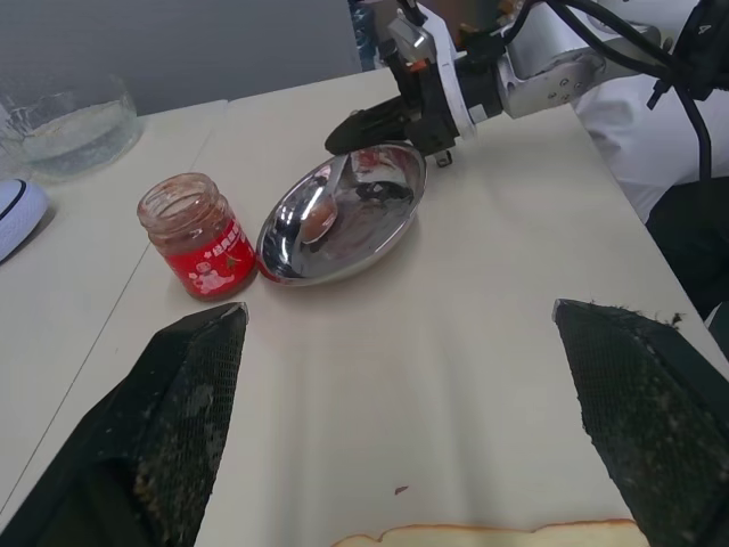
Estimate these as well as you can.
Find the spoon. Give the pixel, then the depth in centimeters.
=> (x=329, y=203), 35.6 cm
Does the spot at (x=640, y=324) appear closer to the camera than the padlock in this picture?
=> I can't answer that: there isn't a padlock in the photo.
